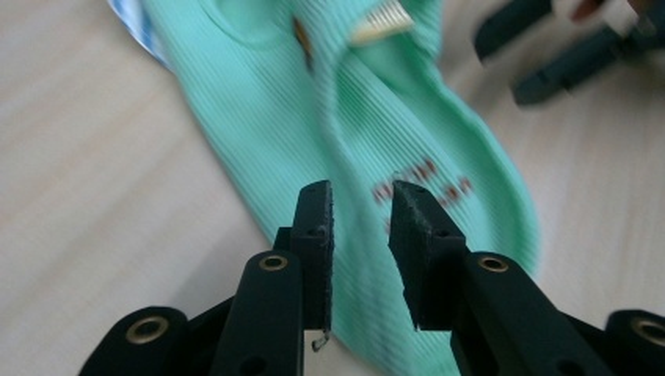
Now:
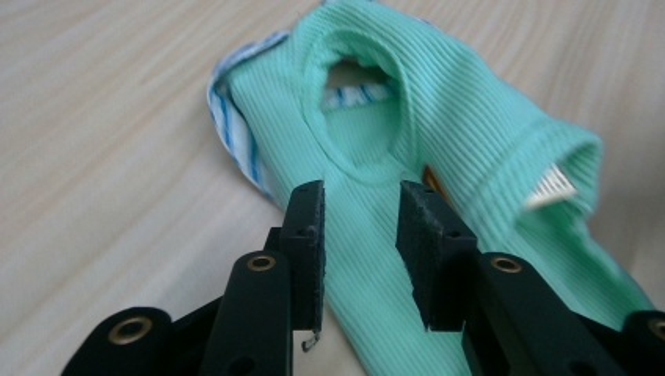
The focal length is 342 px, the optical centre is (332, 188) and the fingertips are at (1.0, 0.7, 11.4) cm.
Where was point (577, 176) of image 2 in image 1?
[421, 18]
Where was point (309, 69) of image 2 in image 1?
out of view
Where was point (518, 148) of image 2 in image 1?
out of view
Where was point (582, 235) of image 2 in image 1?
[437, 81]
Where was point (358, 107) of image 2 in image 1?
out of view
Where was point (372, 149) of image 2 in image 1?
[257, 19]
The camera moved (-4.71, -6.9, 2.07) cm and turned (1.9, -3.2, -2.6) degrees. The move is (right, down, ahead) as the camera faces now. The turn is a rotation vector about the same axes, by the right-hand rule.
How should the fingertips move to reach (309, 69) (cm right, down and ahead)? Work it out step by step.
In image 1: out of view, so can't triangulate
Estimated depth ≈ 16.7 cm
Right of the camera = (x − centre x) × depth ÷ focal length = (309 − 332) × 16.7 ÷ 342 = -1.1 cm
Down from the camera = (y − centre y) × depth ÷ focal length = (69 − 188) × 16.7 ÷ 342 = -5.8 cm
From the fingertips = (right, down, depth) − fingertips = (-1.1, -5.8, 16.7) − (1.0, 0.7, 11.4) = (-2.1, -6.5, 5.3) cm
Would closing now pinch that exact spot? no
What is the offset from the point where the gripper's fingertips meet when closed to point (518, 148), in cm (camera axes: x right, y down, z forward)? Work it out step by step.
In image 1: out of view, so can't triangulate
Estimated depth ≈ 12.4 cm
Right of the camera = (x − centre x) × depth ÷ focal length = (518 − 332) × 12.4 ÷ 342 = 6.7 cm
Down from the camera = (y − centre y) × depth ÷ focal length = (148 − 188) × 12.4 ÷ 342 = -1.5 cm
From the fingertips = (right, down, depth) − fingertips = (6.7, -1.5, 12.4) − (1.0, 0.7, 11.4) = (5.7, -2.2, 1.0) cm
Would closing now pinch that exact spot? no
